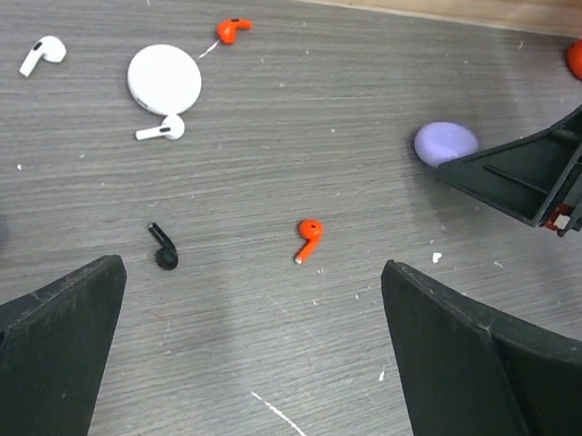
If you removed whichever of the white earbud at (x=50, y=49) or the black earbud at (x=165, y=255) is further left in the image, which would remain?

the black earbud

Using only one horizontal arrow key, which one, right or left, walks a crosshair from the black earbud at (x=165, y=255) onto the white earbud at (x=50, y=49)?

left

